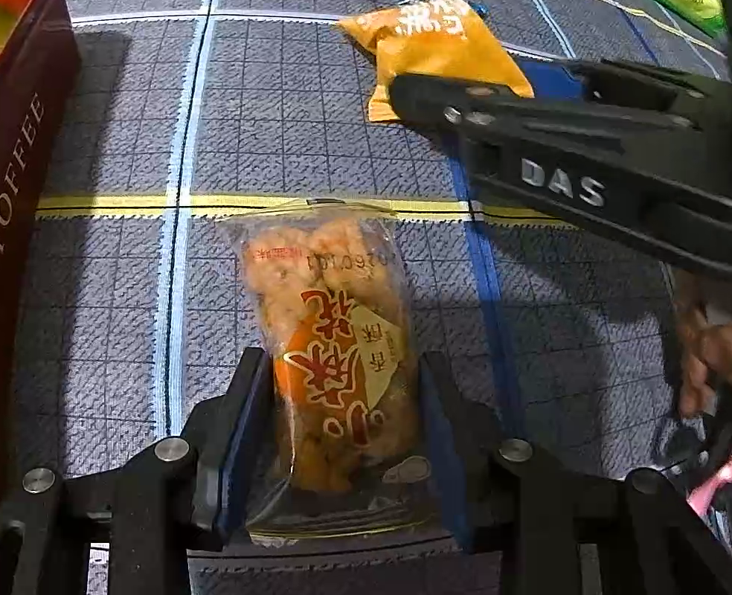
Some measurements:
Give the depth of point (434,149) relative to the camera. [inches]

6.8 inches.

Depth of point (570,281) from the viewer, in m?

0.164 meters.

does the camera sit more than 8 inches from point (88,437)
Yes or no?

No.

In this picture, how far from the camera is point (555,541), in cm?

5.8 centimeters.

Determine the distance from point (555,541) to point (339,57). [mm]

191 millimeters.

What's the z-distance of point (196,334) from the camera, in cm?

12.7 centimeters.

